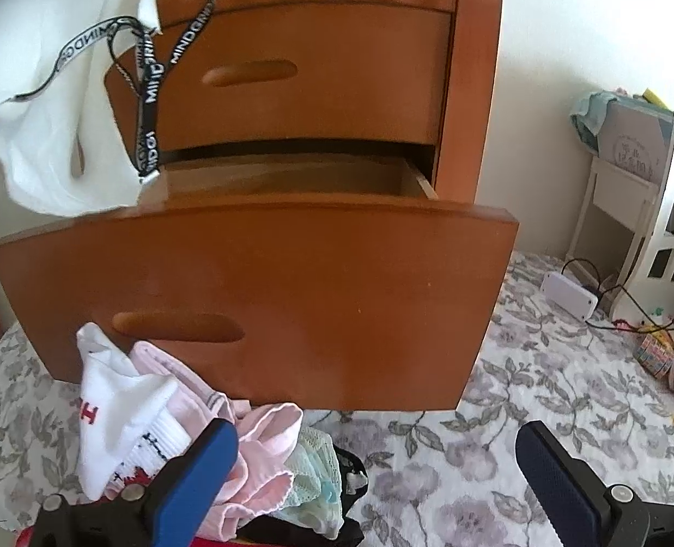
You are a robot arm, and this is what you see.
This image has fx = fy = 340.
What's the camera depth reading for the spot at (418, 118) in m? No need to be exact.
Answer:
0.30 m
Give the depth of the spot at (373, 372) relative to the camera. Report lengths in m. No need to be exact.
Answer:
0.20 m
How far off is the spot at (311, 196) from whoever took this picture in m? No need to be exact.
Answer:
0.15 m
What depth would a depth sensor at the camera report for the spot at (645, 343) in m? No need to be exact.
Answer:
0.38 m
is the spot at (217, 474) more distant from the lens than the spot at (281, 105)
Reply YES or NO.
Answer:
NO
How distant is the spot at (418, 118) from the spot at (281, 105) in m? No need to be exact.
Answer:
0.13 m
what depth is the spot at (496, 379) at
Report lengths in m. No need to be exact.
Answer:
0.39 m
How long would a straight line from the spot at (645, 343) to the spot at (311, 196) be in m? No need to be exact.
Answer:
0.60 m
